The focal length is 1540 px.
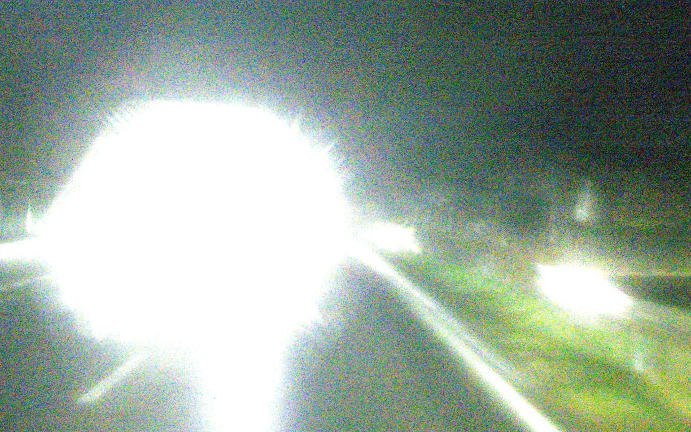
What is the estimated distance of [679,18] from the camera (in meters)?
32.0

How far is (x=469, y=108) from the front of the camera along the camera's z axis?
2691 inches

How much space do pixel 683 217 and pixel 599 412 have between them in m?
6.59

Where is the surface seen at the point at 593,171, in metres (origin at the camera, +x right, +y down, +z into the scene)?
(3.06, -0.55, 18.96)

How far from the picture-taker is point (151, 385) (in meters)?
13.1

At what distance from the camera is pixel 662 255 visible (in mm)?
17223

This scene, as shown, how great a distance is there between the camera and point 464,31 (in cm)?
6903

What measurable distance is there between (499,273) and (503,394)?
1440 centimetres

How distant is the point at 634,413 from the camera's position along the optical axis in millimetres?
10880

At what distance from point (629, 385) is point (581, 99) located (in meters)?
29.7

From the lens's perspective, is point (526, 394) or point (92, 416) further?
point (526, 394)

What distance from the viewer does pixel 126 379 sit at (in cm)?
1361

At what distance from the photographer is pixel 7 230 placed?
3504cm

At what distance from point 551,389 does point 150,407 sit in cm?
334

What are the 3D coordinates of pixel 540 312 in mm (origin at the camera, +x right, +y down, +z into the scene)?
(2491, 1228, 19663)

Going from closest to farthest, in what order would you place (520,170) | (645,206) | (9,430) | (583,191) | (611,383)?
(9,430), (611,383), (645,206), (583,191), (520,170)

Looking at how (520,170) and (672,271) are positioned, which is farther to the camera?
(520,170)

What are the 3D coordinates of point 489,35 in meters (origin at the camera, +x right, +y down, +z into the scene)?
(6.14, -7.65, 65.55)

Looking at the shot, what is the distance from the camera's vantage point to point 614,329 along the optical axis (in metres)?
17.1

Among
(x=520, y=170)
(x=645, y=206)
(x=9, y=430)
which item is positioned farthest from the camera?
(x=520, y=170)

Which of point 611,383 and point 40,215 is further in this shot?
point 40,215

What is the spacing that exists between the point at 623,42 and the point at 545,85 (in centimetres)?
1026

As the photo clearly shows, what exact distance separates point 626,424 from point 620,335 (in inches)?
258
